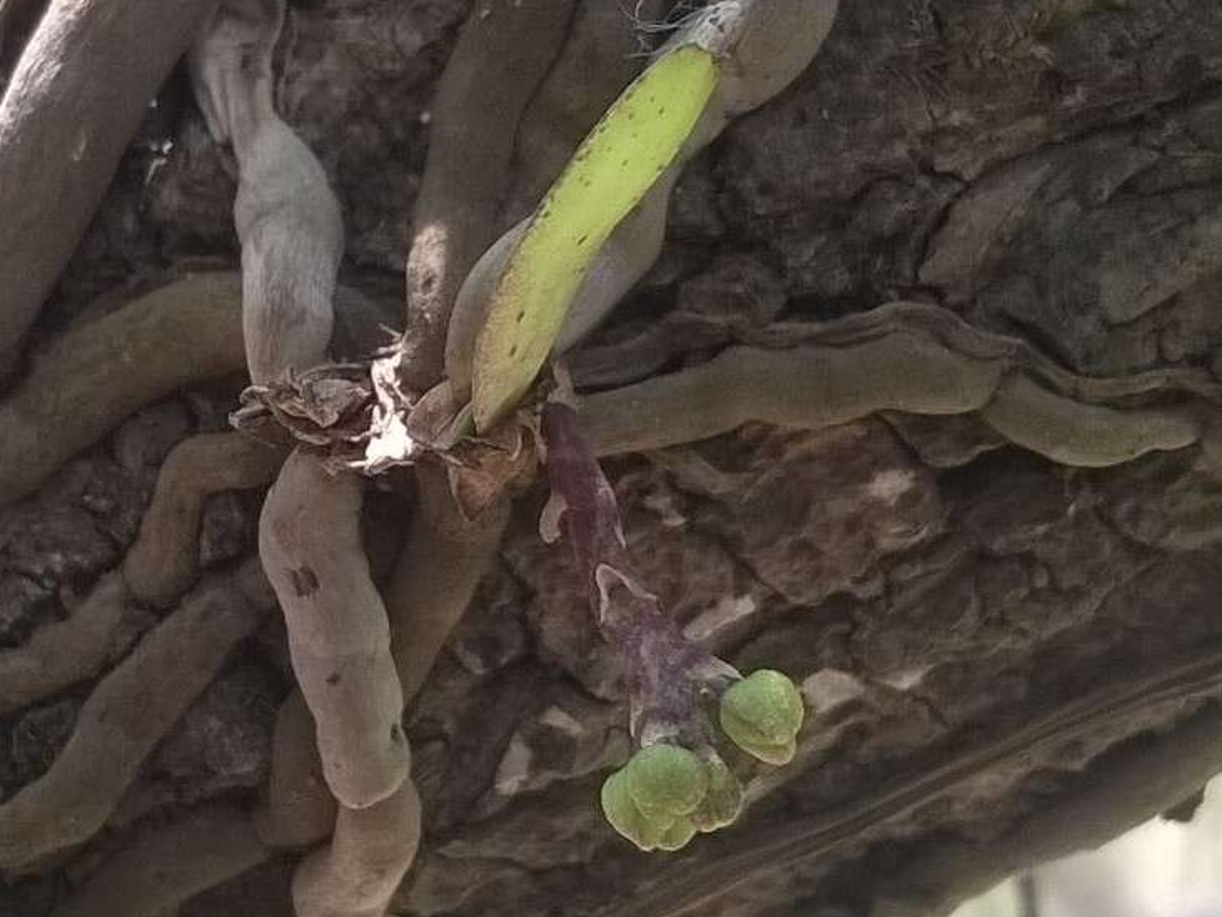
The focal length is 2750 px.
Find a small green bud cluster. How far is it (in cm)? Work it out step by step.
Location: (700, 772)
Opposite edges: (623, 835), (798, 692)
Size in the image = sqrt((798 - 623)^2 + (835 - 692)^2) = 226 px
Actual size: about 2.1 cm
Depth = focal length * actual size / size in the image = 2750 * 2.1 / 226 = 25.6 cm
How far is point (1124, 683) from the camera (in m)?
0.333
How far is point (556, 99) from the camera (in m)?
0.311
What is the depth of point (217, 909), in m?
0.337
